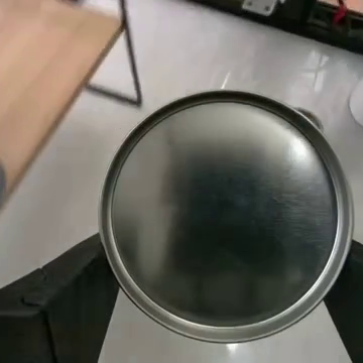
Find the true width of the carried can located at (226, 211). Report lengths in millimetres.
Maybe 69 millimetres.
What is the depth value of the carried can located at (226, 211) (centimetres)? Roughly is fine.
Around 9 centimetres.
